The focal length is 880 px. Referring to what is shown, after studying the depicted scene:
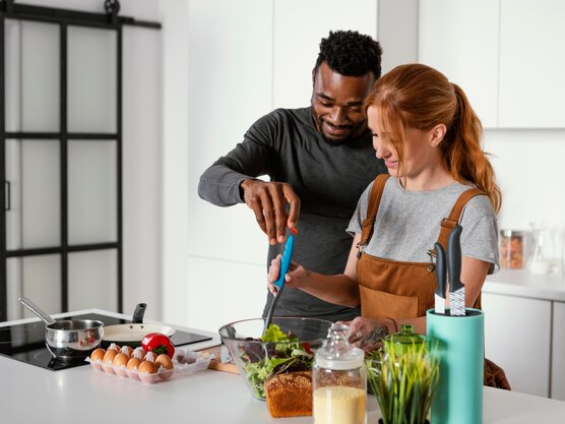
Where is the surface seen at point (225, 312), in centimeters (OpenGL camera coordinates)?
(-30, -52, -459)

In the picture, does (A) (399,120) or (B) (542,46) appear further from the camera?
(B) (542,46)

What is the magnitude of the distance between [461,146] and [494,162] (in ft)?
6.89

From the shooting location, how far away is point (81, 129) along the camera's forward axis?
480cm

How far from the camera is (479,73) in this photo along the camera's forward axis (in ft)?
12.7

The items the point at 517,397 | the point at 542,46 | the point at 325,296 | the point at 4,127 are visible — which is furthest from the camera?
the point at 4,127

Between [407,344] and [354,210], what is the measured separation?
1085mm

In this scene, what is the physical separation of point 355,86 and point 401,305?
597 mm

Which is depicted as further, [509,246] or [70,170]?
[70,170]

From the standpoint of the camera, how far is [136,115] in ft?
16.5

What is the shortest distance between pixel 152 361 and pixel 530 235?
8.15 feet

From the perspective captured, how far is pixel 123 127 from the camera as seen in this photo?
498 cm

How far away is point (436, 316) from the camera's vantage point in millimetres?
1539

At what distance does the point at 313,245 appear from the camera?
2.58 m

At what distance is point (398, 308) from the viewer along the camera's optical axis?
6.97 ft

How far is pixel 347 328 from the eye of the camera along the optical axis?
1.65 m

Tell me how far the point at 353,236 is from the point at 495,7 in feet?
5.80

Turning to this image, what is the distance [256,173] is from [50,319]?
2.33ft

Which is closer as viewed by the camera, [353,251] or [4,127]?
[353,251]

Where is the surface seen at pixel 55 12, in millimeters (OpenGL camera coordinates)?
(-1177, 1032, -4597)

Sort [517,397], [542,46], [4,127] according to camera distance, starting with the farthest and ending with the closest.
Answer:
[4,127], [542,46], [517,397]

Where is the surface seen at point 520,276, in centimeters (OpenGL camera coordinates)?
(101, -27, -373)

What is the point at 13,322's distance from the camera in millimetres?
2647
